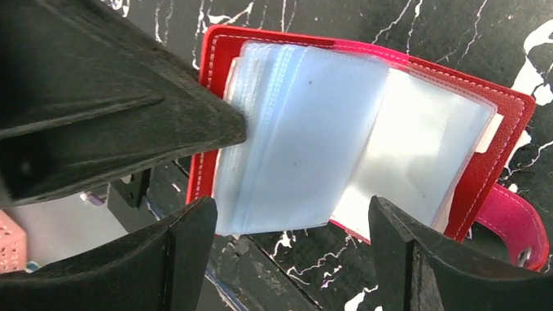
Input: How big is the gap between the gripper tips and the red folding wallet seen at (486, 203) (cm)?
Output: 8.8 centimeters
